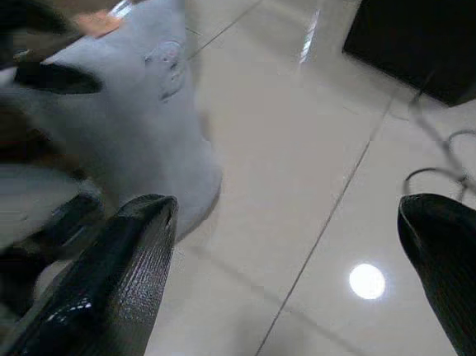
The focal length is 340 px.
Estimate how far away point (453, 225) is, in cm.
7.6
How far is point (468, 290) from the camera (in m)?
0.071
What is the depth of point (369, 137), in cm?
88.6
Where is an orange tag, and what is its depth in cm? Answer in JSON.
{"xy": [97, 24], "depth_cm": 41.7}
